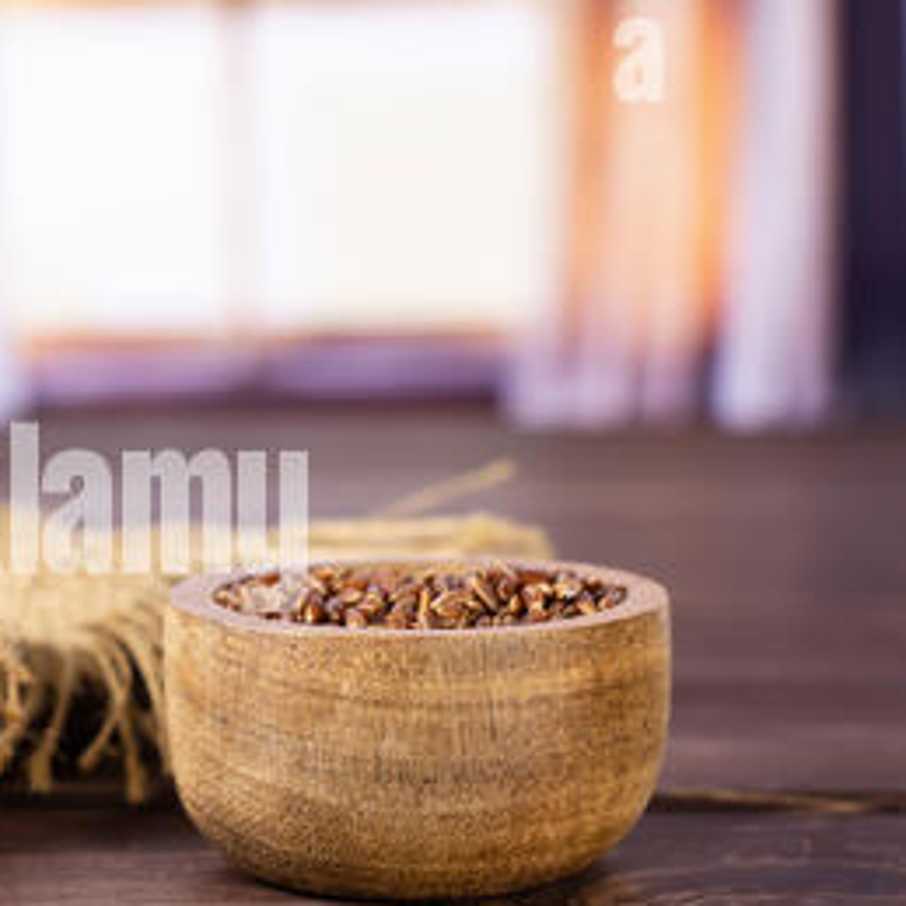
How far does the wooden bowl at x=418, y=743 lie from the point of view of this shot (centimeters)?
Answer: 45.3 cm.
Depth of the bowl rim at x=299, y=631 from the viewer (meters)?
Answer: 0.456 m.
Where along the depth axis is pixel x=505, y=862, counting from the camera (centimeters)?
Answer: 46.0 cm.
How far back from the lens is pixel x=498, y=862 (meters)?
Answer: 0.459 m.
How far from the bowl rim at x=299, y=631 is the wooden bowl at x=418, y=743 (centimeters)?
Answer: 2.6 cm.
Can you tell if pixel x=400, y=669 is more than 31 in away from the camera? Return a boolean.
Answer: False
